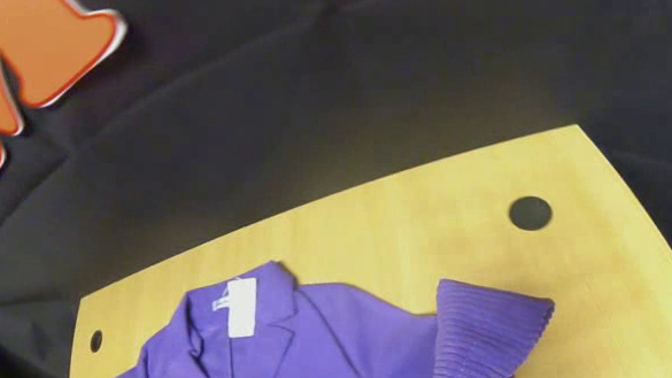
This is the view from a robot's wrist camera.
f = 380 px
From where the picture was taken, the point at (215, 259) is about 60.2 centimeters away.
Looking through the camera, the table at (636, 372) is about 22.0 centimeters away.
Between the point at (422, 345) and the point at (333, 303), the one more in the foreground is the point at (422, 345).
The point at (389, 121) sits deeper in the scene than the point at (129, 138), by 6.4 centimeters.
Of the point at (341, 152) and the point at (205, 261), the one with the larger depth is the point at (205, 261).
